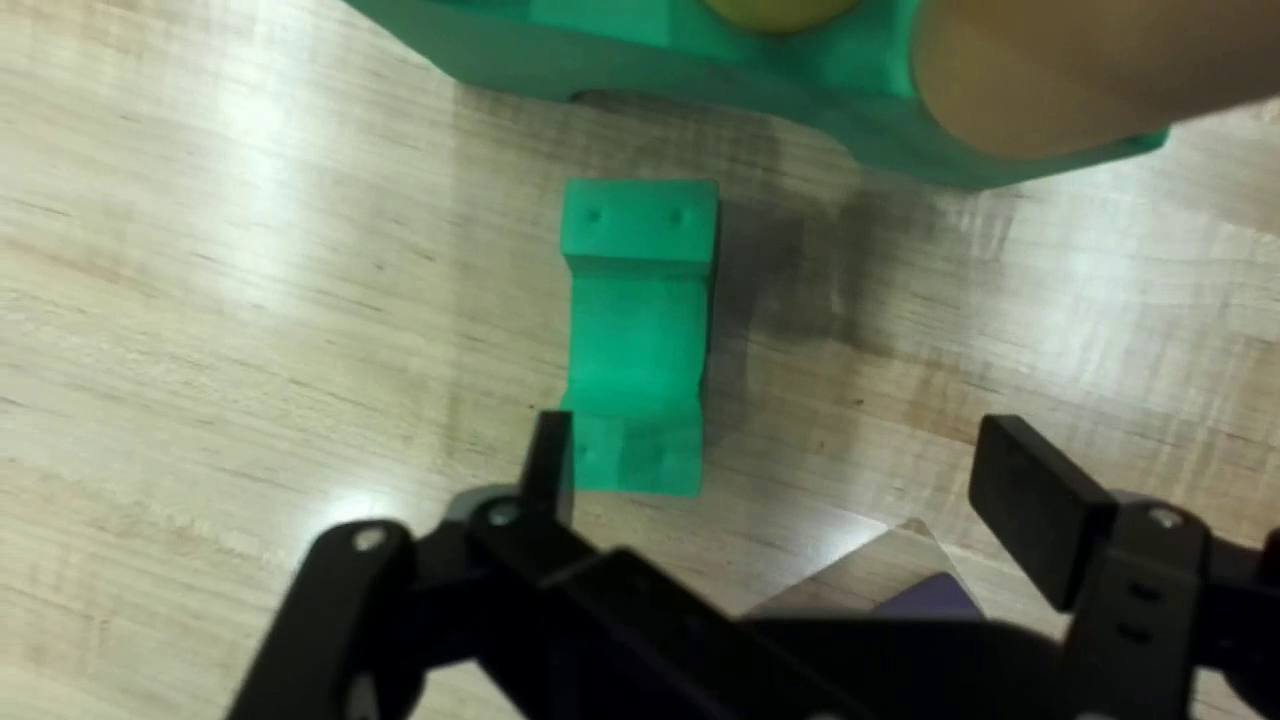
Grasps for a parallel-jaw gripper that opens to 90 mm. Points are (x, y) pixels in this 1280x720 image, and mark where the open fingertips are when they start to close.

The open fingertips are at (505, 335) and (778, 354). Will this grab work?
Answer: Yes

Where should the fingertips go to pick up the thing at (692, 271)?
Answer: [[538, 322], [745, 334]]

